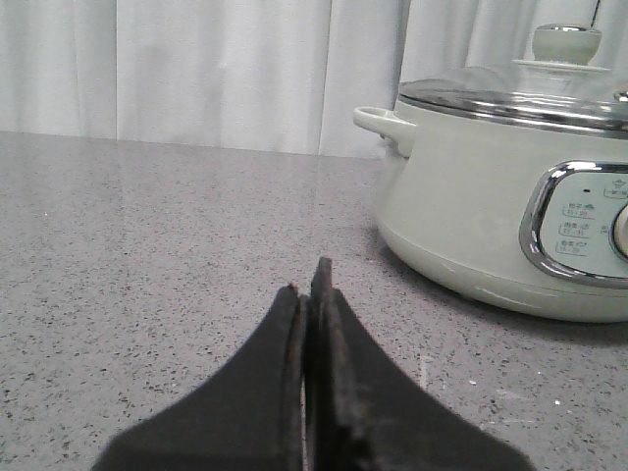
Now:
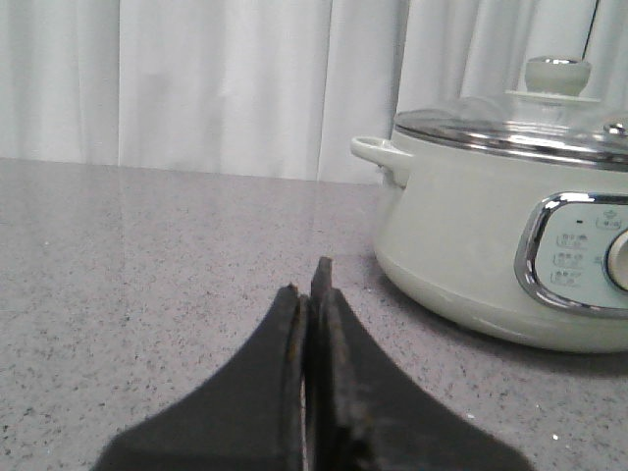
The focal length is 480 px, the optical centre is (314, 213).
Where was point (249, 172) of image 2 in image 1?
[250, 146]
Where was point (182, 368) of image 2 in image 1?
[183, 335]
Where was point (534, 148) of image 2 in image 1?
[541, 116]
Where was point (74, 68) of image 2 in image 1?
[70, 38]
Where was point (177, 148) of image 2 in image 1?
[176, 122]
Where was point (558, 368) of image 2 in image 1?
[560, 338]
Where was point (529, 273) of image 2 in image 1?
[534, 243]
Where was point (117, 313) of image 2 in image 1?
[117, 282]
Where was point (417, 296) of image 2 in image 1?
[419, 267]
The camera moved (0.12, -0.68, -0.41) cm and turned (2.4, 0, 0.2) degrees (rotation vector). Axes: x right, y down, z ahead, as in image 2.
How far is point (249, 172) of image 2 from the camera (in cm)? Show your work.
Same point in image 1: (250, 146)
Lens distortion: small
Corrected for the turn = (250, 146) rotated by (-2.4, 0, -0.2) degrees = (250, 167)
Parallax in y = 167 - 172 = -5 px, too small to triangulate
Estimated depth ≈ 78.5 cm
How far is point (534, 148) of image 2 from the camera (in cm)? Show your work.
Same point in image 1: (541, 116)
Lens distortion: small
Corrected for the turn = (541, 116) rotated by (-2.4, 0, -0.2) degrees = (539, 136)
Parallax in y = 136 - 148 = -12 px
Pixels from centre = 136 - 213 = -77 px
Depth = (focal length · move down - pixels from centre · move ahead) / parallax = (480 · (-0.68) - (-77) · (-0.41)) / (-12) = (-326.4 - 31.57) / (-12) = -357.97 / (-12) = 29.8 cm
